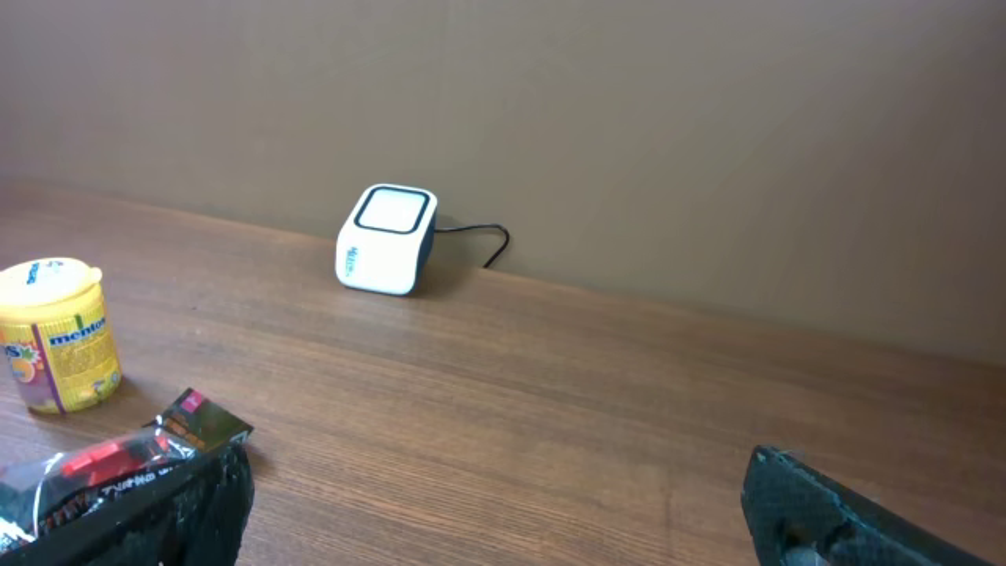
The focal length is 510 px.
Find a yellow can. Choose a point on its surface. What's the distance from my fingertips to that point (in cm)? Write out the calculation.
Where the fingertips would meet: at (497, 468), depth ~ 9.5 cm
Yellow can: at (57, 340), depth ~ 31.9 cm
Ahead = object depth - fingertip depth = 31.9 - 9.5 = 22.4 cm
Right of the fingertips ~ -27.9 cm
Down from the fingertips ~ 0.3 cm
Distance = sqrt(ahead**2 + right**2 + down**2) = sqrt(22.4**2 + (-27.9)**2 + 0.3**2) = 35.8 cm
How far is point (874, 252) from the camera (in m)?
0.568
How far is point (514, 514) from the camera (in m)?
0.315
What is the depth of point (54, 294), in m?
0.316
